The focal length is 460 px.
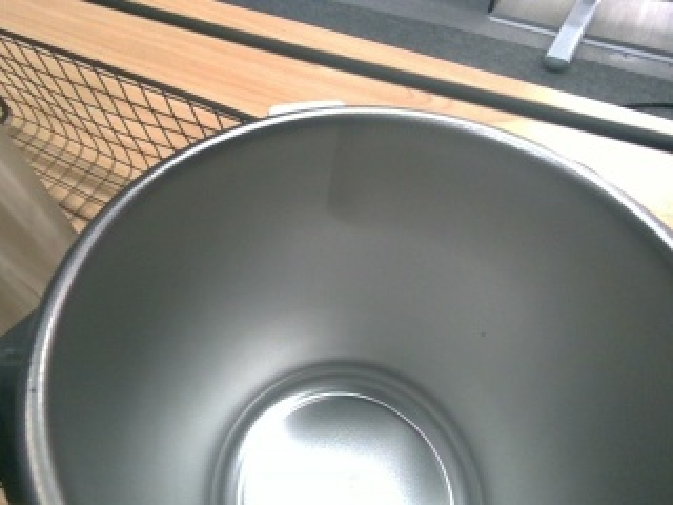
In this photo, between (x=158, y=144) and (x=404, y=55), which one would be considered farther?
(x=404, y=55)

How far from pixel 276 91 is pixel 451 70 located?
0.395 ft

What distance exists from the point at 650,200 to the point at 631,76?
145.5 centimetres

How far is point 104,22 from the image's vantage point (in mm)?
362

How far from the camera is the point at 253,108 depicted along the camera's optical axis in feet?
0.968

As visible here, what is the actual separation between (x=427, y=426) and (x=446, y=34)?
5.362ft

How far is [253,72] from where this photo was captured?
319 millimetres

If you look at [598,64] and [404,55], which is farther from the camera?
[598,64]

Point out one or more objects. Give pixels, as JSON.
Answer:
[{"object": "shiny silver steel cup", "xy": [413, 316]}]

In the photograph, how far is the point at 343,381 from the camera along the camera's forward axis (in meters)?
0.138

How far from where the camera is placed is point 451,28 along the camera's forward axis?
1552 millimetres

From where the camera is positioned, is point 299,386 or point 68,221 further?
point 68,221

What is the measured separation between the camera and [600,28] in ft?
5.103

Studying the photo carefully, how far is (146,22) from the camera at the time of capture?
361mm

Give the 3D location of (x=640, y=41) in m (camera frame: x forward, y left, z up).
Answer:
(1.512, -0.970, 0.678)

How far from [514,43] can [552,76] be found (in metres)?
0.193

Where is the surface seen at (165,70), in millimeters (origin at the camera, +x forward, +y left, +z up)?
(321, 124, 131)

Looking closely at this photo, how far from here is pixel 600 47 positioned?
1.495 m
